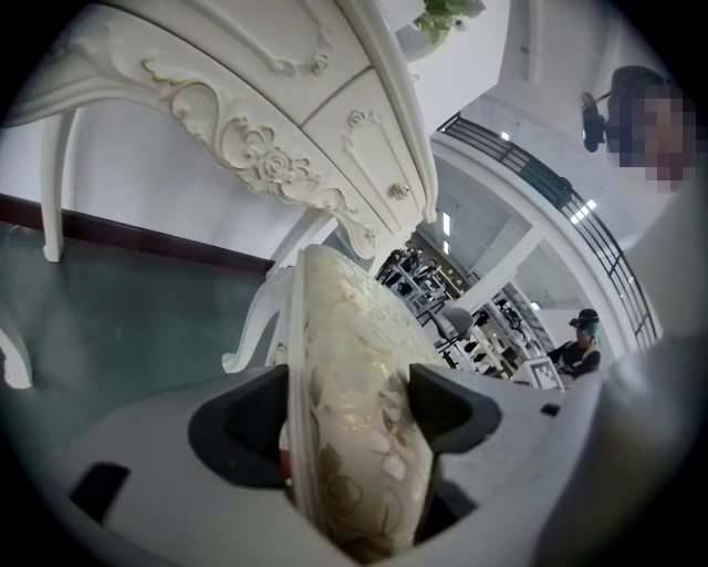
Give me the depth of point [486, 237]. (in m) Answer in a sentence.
Looking through the camera, point [486, 237] is about 3.23 m away.
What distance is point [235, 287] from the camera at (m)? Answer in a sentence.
The range from the camera to point [235, 287] is 0.63 m.
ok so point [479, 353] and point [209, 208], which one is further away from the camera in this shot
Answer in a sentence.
Between point [209, 208] and point [479, 353], the one that lies farther from the camera is point [479, 353].
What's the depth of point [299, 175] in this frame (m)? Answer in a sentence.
Looking through the camera, point [299, 175] is about 0.18 m away.
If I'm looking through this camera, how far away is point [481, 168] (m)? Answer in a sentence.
Measured from the camera, point [481, 168] is 1.94 m away.
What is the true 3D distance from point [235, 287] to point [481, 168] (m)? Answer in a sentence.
Measured point to point, point [235, 287] and point [481, 168] are 3.39 m apart.
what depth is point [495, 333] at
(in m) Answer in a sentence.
Seen from the camera, point [495, 333] lies at a depth of 2.14 m.
